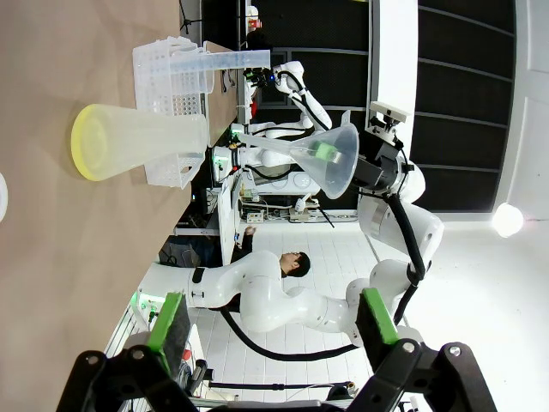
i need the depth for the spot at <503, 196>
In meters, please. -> Approx. 4.709 m
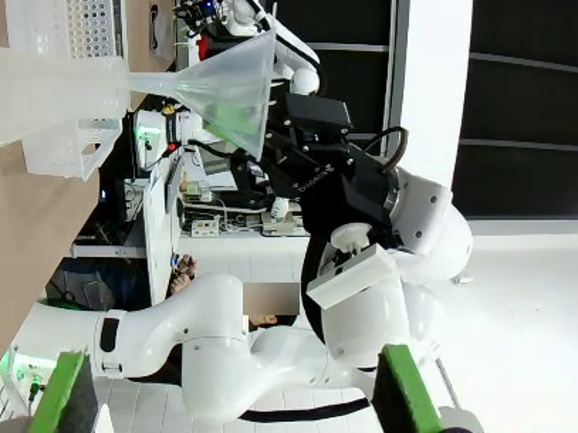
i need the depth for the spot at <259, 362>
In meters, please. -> Approx. 0.783 m
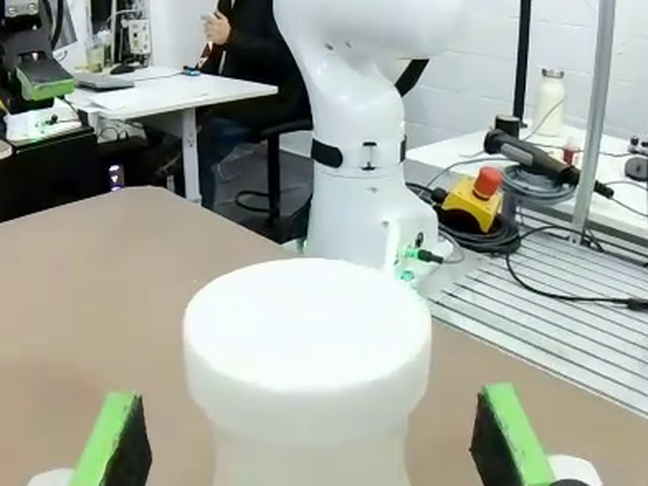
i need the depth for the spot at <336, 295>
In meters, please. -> Approx. 0.131 m
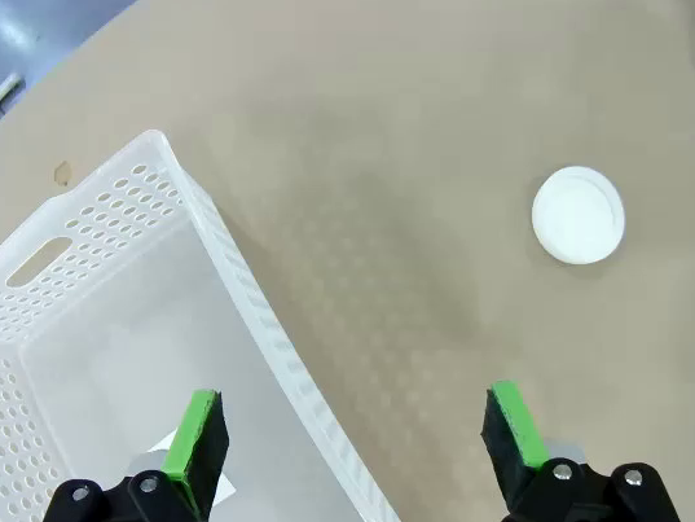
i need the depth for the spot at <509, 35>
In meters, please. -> Approx. 0.264 m
